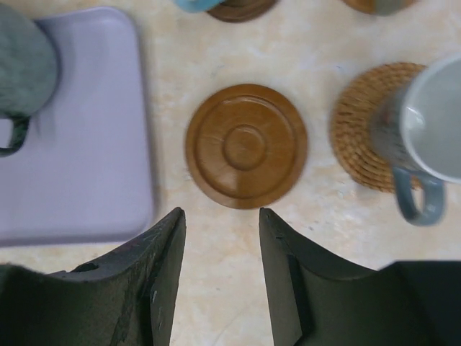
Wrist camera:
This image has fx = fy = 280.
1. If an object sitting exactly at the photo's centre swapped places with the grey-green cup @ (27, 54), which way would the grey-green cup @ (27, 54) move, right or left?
Right
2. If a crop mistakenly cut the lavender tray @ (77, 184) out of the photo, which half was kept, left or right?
Right
